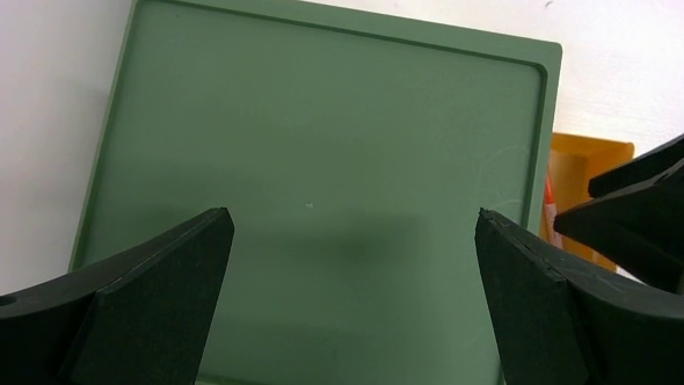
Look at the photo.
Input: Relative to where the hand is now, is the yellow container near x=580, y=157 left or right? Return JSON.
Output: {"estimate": "right"}
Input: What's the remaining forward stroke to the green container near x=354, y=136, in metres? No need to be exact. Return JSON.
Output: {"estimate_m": 0.06}
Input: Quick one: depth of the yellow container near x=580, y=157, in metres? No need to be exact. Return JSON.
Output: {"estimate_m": 0.42}
